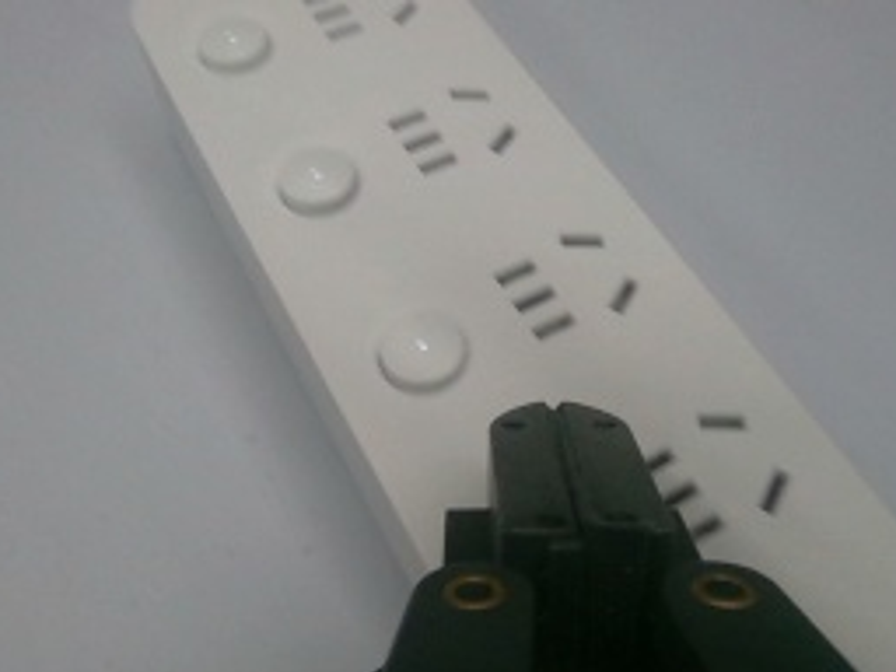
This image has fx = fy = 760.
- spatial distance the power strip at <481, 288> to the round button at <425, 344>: 15 millimeters
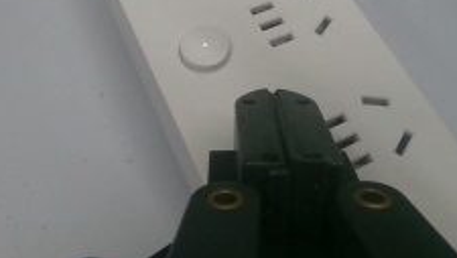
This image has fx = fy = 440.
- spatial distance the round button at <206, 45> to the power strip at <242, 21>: 15 millimeters
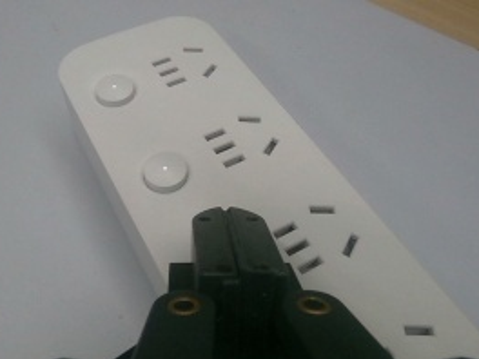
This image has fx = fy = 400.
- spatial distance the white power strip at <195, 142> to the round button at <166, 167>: 15 millimeters
